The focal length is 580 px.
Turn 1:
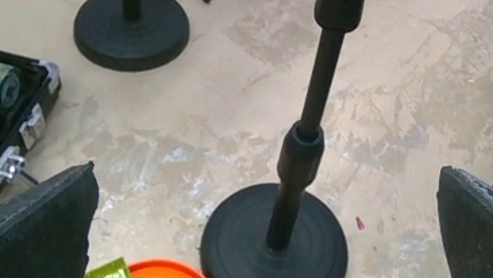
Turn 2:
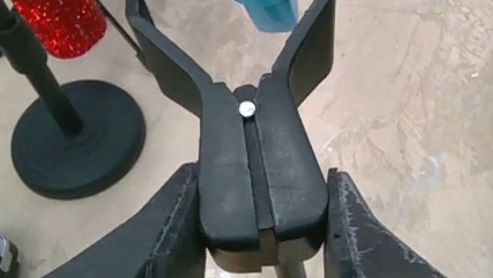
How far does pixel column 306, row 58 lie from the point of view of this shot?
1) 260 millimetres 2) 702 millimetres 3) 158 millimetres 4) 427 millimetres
3)
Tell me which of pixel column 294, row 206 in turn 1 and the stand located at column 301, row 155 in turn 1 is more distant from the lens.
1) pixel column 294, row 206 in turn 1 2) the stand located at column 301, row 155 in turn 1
1)
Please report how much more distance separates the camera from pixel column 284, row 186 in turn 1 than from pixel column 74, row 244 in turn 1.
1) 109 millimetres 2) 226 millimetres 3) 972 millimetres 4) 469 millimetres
2)
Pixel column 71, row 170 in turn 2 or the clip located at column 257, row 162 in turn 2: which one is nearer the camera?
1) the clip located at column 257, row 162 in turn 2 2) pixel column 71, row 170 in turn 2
1)
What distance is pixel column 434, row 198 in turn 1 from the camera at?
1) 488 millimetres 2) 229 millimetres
1)
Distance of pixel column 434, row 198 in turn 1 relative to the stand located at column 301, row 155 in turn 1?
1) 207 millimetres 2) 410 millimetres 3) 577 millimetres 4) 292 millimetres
1)
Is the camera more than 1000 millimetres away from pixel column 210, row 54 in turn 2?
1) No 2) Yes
1)
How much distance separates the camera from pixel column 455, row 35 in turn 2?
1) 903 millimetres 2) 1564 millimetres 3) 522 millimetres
3)
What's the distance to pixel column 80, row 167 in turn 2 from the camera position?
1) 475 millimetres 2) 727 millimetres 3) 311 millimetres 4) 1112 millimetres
1)
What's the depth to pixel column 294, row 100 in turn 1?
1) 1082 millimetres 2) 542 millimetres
2)
